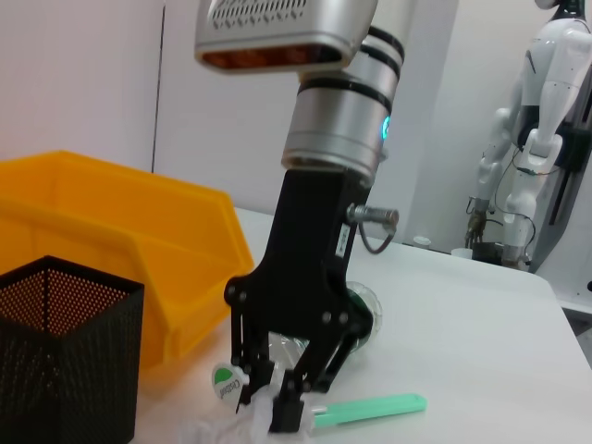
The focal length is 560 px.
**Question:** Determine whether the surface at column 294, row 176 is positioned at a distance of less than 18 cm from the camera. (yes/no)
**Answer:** no

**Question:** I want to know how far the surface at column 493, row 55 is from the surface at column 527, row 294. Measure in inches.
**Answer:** 77.1 in

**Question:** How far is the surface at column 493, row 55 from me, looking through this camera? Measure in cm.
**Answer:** 239.9 cm

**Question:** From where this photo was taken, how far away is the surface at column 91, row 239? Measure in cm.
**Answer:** 39.5 cm

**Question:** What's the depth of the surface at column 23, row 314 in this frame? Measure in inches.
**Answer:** 13.7 in

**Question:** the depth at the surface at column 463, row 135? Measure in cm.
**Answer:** 252.0 cm

